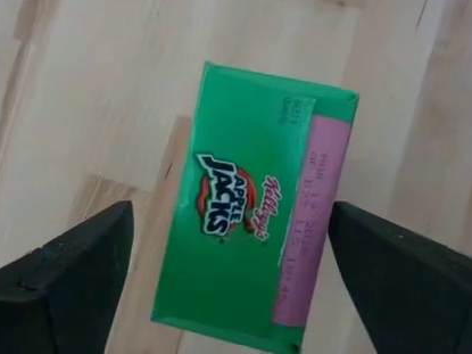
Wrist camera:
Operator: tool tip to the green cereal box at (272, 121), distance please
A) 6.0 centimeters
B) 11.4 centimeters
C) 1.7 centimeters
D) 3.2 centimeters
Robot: D
